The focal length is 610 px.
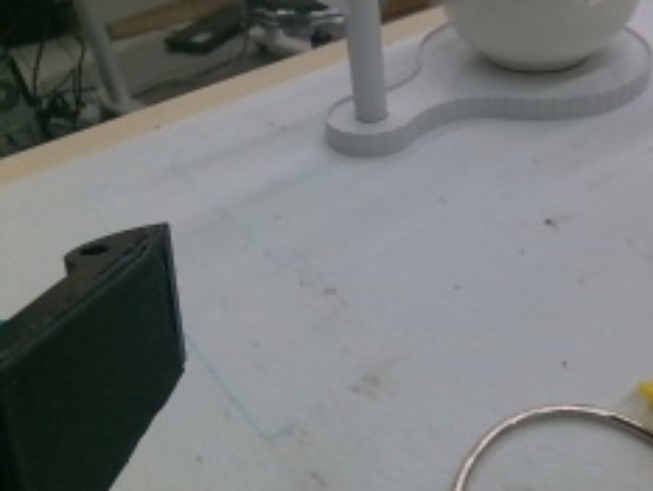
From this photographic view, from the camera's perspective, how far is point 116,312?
0.256 ft

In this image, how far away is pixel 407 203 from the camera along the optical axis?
1.056 feet

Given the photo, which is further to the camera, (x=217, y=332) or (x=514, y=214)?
(x=514, y=214)

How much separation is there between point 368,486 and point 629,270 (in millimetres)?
150

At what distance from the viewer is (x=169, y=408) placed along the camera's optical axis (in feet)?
0.787

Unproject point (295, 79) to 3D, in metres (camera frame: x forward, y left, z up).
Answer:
(0.458, 0.022, 0.124)

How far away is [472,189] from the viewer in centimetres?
32.3

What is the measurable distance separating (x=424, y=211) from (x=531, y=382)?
11.8 cm

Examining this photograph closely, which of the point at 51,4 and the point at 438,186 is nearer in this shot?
the point at 438,186

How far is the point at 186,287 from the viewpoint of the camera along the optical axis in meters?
0.293

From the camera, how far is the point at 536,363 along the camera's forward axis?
0.229 metres

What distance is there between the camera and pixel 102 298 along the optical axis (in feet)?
0.248

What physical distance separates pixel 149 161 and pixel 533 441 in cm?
28.3

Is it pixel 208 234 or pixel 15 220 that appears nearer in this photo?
pixel 208 234

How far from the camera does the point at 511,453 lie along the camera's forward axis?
0.202 m

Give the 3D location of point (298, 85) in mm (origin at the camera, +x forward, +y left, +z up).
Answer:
(453, 19, 119)

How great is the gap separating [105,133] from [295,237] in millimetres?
227

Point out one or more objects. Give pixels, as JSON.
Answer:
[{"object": "ring", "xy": [578, 469]}]
